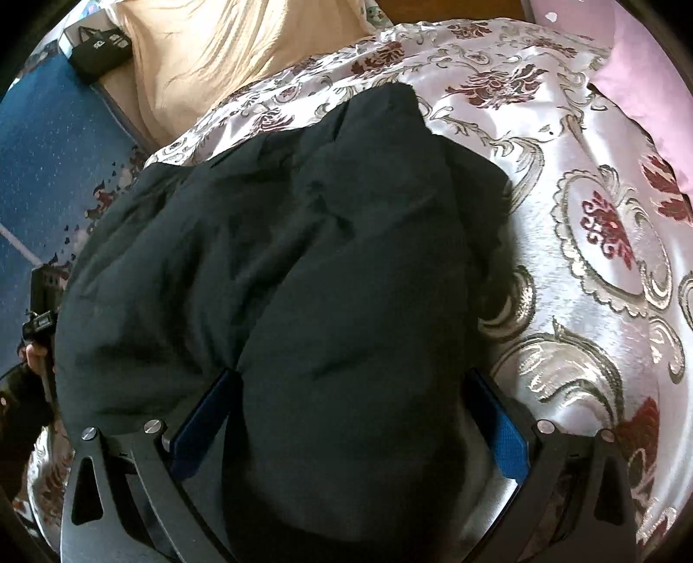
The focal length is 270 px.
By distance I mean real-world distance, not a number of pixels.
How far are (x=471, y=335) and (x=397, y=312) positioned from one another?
1.96 inches

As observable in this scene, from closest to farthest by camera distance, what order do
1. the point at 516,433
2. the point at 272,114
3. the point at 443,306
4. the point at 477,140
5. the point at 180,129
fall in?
the point at 516,433 < the point at 443,306 < the point at 477,140 < the point at 272,114 < the point at 180,129

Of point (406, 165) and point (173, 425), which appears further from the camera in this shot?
point (406, 165)

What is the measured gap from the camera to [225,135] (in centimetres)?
42.7

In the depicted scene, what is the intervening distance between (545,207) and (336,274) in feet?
0.374

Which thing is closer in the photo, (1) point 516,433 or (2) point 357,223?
(1) point 516,433

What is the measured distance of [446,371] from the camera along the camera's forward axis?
8.0cm

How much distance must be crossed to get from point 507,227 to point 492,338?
64mm

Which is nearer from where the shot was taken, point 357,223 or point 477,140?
point 357,223

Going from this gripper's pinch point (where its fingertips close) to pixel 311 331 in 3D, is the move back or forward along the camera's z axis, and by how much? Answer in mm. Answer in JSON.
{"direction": "back", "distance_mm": 38}

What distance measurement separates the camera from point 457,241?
0.094 meters

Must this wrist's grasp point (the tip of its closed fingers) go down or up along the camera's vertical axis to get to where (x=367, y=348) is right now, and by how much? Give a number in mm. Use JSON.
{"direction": "up", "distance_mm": 20}

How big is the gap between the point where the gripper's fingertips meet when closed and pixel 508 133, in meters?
0.222

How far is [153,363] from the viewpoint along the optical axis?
11.1cm

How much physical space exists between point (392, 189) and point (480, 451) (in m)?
0.108

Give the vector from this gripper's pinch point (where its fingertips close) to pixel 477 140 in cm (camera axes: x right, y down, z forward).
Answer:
(11.0, -16.8, 5.3)

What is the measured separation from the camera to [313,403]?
0.082m

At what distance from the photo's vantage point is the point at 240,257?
0.116m

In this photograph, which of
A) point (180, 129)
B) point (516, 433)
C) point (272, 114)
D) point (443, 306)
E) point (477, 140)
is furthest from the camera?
point (180, 129)

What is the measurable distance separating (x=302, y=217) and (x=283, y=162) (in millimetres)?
56

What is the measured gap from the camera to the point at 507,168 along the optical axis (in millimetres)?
148

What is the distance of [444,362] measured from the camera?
0.081 metres

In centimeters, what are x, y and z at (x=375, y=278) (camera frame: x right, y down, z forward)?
(0.9, -0.5, 8.8)

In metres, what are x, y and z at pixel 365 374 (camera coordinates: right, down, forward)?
(0.005, 0.025, 0.080)

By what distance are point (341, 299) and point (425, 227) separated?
0.040 metres

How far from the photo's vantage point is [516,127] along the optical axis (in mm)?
160

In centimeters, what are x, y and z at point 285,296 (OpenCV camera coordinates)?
(-2.4, 0.1, 10.1)
